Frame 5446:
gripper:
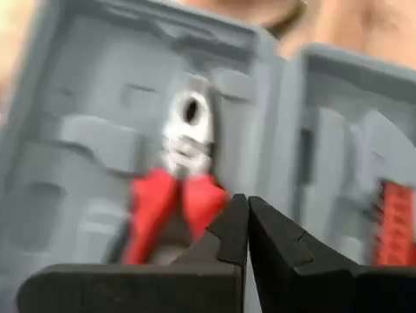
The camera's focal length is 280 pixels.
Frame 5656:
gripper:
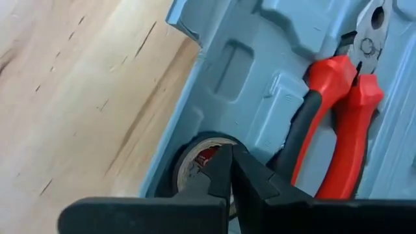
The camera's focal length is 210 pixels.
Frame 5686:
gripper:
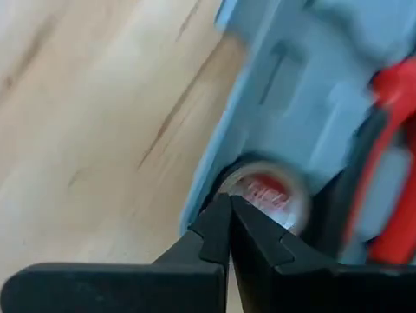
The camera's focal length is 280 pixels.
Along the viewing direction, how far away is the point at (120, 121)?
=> 5.0 in.
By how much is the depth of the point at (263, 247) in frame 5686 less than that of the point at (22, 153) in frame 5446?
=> 3.1 in.
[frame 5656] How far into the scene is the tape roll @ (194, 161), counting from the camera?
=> 3.8 in.
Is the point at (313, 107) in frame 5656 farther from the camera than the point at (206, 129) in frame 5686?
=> No.
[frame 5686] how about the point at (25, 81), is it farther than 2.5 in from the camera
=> Yes.
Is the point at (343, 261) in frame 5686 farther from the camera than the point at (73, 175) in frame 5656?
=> Yes.
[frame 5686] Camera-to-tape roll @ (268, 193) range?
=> 4.7 in.
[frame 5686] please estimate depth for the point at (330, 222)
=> 4.8 in.
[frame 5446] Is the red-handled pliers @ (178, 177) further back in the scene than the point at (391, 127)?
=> No.
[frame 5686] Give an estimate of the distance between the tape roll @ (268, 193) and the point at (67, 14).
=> 4.6 in.
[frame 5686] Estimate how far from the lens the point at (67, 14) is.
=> 4.8 in.
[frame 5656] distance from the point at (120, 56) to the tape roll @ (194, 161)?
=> 2.5 in.
